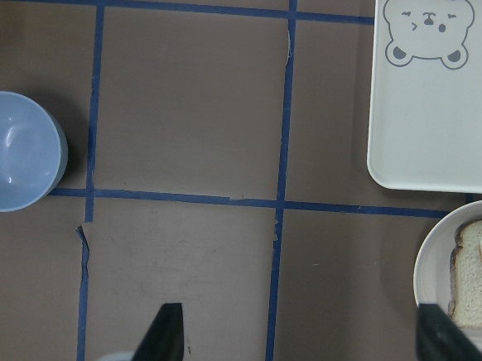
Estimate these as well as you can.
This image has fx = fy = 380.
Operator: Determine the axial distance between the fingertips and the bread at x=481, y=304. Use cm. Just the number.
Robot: 30
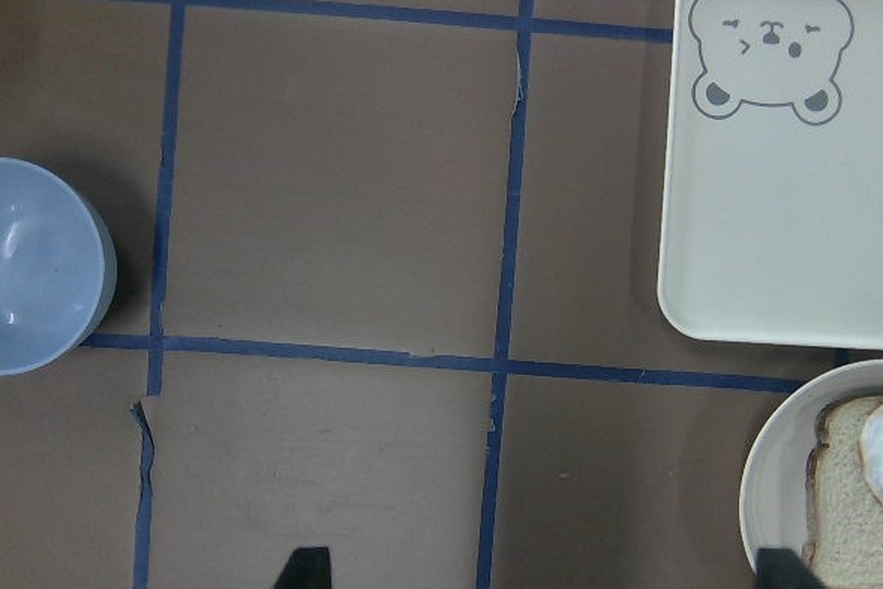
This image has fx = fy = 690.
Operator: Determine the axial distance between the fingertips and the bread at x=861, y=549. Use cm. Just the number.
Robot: 30
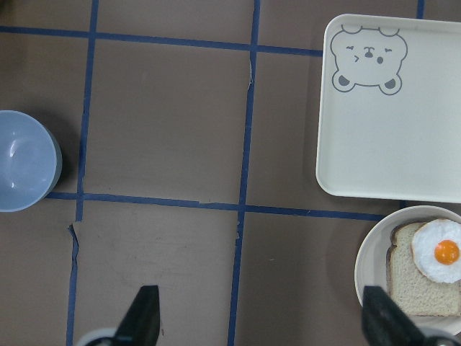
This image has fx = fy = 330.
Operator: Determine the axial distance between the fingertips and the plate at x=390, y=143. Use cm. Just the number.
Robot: 34
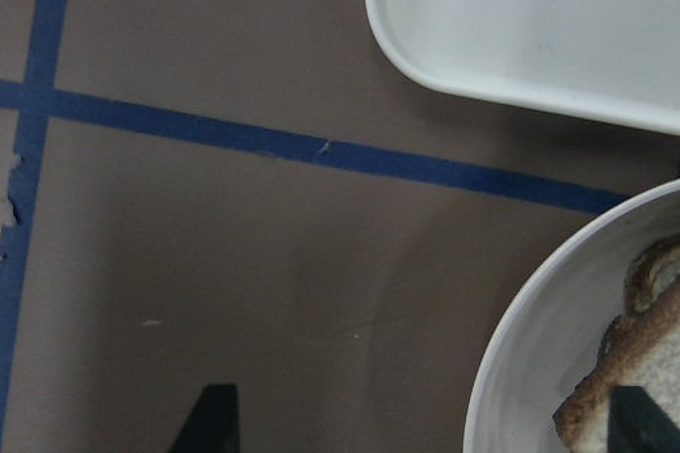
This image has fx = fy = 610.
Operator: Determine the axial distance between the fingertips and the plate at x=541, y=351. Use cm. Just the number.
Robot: 3
